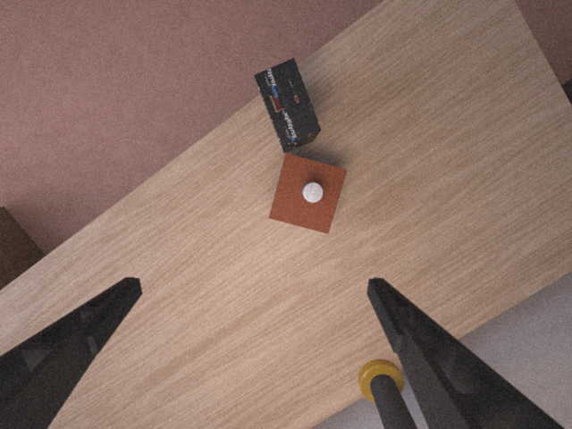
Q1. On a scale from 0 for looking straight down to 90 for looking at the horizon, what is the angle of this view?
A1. 8°.

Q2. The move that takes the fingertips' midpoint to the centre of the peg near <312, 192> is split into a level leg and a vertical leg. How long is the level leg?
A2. 5.2 cm.

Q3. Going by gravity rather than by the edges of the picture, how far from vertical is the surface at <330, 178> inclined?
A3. 90°.

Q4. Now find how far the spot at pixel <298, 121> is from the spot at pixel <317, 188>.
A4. 9.9 cm.

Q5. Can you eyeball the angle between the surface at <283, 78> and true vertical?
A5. 90°.

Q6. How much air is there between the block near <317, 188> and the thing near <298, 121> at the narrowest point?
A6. 0.5 cm.

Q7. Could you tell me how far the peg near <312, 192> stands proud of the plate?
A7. 4.2 cm.

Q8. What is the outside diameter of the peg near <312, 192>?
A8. 2.9 cm.

